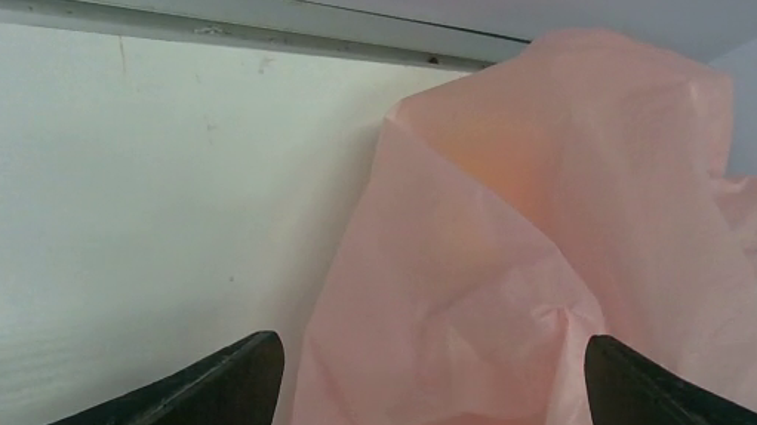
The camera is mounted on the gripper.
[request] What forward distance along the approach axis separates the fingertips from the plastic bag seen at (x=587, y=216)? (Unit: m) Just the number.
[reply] 0.089
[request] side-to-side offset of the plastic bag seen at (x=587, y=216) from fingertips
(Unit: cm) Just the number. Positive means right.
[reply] +5.9
